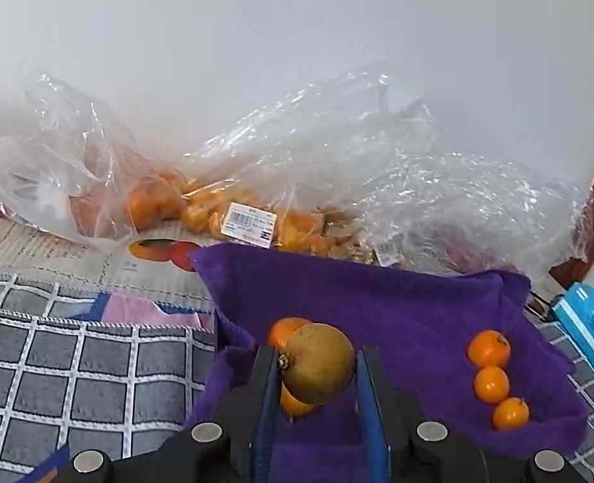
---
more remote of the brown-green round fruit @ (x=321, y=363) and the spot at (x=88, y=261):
The spot at (x=88, y=261).
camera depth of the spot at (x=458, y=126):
507 millimeters.
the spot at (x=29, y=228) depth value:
340 millimeters.
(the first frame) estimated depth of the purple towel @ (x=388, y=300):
392 millimeters.
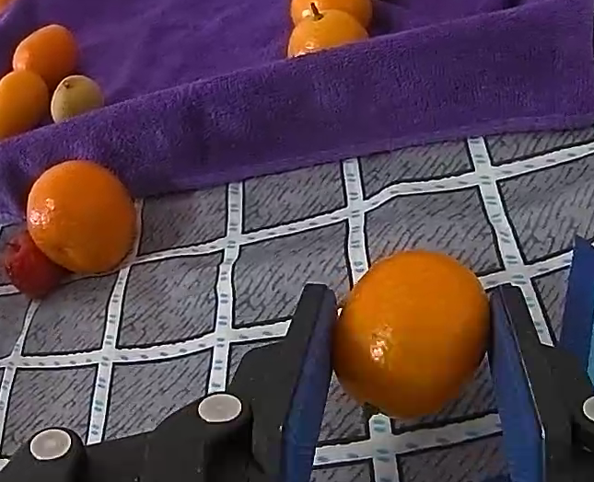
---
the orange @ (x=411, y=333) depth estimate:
100 millimeters.
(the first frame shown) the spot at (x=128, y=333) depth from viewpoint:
272 millimeters.
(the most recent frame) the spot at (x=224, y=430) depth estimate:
76 millimeters.
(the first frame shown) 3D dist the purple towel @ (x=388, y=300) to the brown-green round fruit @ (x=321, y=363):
296 millimeters.
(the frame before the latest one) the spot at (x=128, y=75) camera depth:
407 millimeters.
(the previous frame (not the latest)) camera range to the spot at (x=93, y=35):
374 millimeters.
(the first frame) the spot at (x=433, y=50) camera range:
448 millimeters.
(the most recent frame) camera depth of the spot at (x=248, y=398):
84 millimeters.
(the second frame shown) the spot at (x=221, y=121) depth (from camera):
185 millimeters.
